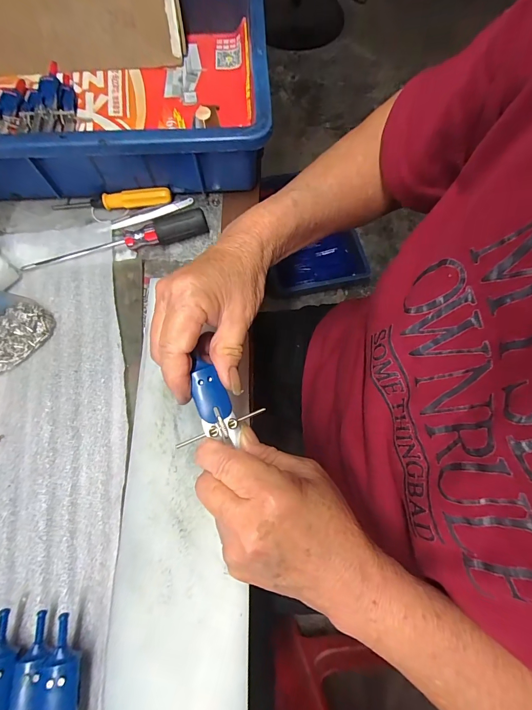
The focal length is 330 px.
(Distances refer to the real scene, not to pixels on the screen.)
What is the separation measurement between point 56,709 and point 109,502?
11.2 centimetres

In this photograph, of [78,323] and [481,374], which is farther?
[78,323]

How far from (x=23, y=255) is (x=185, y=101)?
25.3 cm

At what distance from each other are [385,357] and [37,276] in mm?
317

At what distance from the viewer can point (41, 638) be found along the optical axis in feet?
0.704

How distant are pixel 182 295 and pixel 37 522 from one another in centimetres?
20.8

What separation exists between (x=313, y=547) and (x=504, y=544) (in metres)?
0.087

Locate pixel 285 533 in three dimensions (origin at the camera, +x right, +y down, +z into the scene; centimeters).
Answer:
(1.0, 8.7, 16.4)

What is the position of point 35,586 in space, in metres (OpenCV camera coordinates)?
(-0.162, 0.162, 0.234)

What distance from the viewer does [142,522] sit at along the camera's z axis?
0.794ft

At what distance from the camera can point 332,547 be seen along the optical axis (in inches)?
6.83

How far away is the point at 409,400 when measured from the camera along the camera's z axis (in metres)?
0.196

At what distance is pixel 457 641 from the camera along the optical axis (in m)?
0.176

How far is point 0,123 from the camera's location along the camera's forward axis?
1.224 feet

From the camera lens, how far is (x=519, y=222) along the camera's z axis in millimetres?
142

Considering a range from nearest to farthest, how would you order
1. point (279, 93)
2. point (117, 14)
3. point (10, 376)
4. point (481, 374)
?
point (481, 374), point (10, 376), point (117, 14), point (279, 93)

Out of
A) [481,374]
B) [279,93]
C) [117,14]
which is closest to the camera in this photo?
[481,374]

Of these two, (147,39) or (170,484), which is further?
(147,39)

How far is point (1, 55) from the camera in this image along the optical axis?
0.395m

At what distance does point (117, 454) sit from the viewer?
0.259 metres

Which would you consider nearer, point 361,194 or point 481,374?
point 481,374

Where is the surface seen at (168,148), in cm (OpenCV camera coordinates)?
(-8.3, -17.7, 28.5)

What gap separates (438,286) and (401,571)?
0.157m
